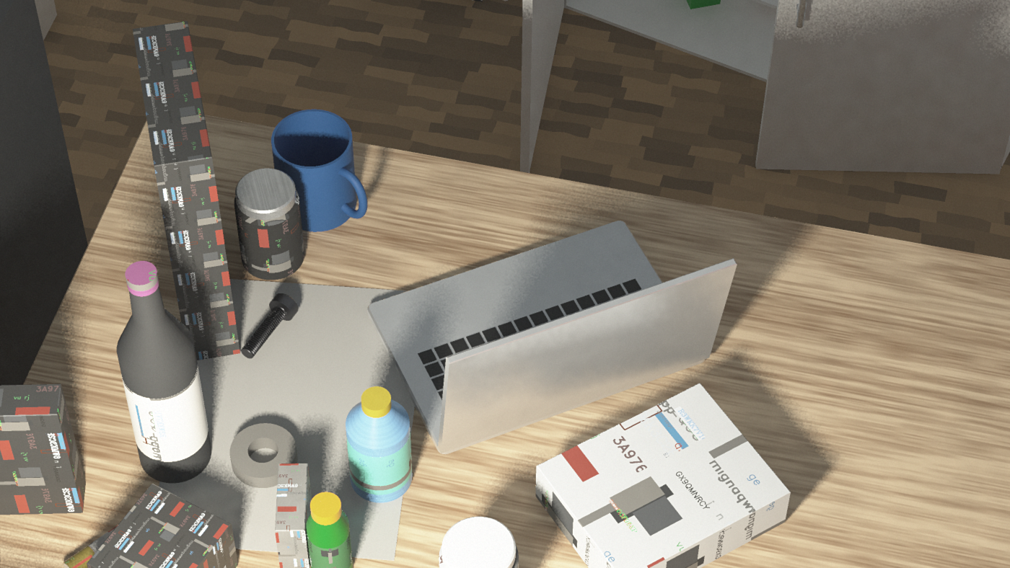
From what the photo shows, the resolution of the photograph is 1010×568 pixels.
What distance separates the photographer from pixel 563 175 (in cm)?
345.0

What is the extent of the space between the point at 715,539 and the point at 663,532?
5.5 centimetres

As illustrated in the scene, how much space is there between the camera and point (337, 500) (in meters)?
2.175

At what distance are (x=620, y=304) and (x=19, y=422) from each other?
1.977 ft

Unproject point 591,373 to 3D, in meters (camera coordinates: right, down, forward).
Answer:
(0.091, 0.094, 2.330)

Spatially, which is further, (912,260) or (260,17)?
(260,17)

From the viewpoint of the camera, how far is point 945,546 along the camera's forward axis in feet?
7.488

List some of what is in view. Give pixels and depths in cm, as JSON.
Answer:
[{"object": "box", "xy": [663, 489], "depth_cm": 225.6}, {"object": "bottle", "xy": [379, 447], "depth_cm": 223.5}]

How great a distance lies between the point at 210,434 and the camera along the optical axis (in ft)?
7.756

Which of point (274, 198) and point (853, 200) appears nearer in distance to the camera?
point (274, 198)

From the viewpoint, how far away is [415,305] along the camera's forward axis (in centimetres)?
246.1

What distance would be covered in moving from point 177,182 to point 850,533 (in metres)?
0.775

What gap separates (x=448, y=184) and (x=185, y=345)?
505 mm

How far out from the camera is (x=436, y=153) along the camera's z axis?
3478 millimetres

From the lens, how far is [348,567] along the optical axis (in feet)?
7.350

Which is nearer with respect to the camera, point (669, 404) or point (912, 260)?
point (669, 404)

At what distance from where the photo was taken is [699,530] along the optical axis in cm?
222.5

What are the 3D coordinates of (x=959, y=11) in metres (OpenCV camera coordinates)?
(0.651, -0.391, 3.186)
